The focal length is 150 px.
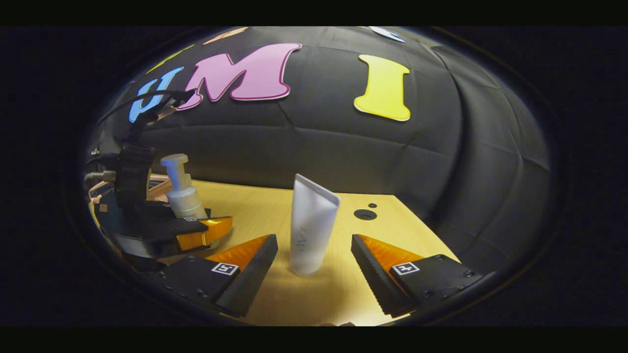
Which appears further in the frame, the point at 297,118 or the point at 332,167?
the point at 332,167

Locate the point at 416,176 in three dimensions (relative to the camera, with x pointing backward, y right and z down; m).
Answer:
(-0.458, 0.389, -0.050)

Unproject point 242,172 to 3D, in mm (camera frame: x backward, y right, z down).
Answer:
(-419, -222, -56)

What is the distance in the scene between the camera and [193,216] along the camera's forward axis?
5.89 inches

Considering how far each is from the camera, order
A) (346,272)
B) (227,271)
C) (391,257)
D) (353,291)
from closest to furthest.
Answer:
(227,271), (391,257), (353,291), (346,272)

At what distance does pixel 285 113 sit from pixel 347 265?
394 mm

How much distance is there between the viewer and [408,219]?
33.5cm

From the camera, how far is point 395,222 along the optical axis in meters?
0.323

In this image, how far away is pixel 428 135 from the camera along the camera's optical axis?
14.12 inches

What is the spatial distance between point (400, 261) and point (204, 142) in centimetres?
53.4

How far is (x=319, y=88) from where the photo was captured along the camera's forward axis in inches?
11.34

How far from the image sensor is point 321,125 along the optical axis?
1.155 feet

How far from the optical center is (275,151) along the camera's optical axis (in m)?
0.388

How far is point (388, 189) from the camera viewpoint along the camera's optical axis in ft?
1.604

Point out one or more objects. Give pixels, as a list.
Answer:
- tube [310,230]

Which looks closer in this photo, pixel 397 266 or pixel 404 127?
pixel 397 266

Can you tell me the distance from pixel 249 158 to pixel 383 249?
410 millimetres

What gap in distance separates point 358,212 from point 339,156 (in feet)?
0.594
